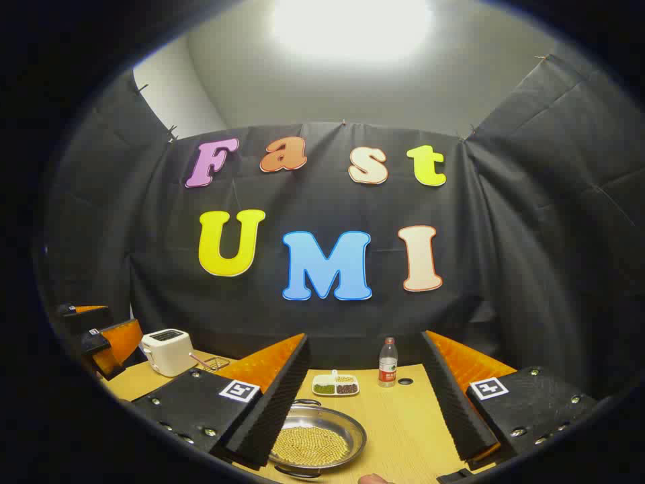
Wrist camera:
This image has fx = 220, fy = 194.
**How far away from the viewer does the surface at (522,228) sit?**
Roughly 53.7 cm

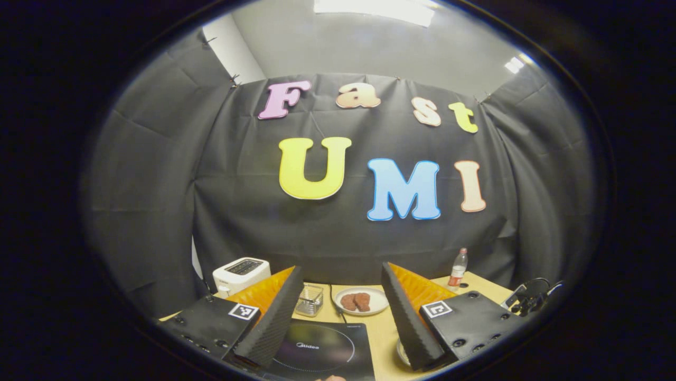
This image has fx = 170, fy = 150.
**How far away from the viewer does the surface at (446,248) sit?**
Roughly 72.2 cm

